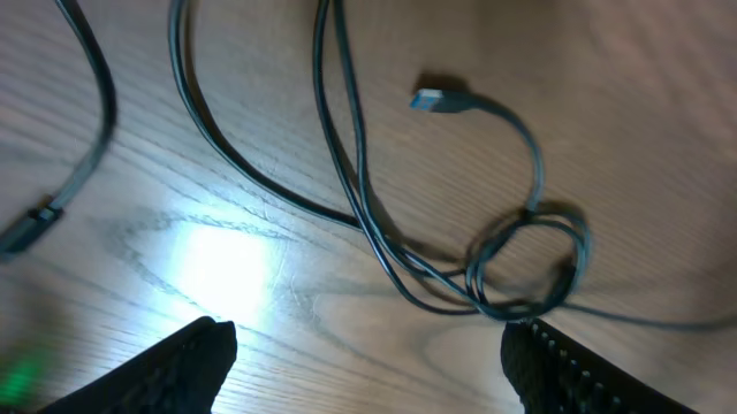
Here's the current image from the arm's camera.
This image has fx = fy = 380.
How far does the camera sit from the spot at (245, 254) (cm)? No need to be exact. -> Around 22 centimeters.
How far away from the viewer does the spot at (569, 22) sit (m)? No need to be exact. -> That's 0.20 meters.
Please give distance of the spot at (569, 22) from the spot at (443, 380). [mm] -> I get 265 millimeters.
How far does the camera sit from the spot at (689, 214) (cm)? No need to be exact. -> I'd estimate 28 centimeters.
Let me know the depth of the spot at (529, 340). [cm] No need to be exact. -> Roughly 9 centimeters from the viewpoint.
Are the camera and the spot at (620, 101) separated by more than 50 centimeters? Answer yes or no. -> No
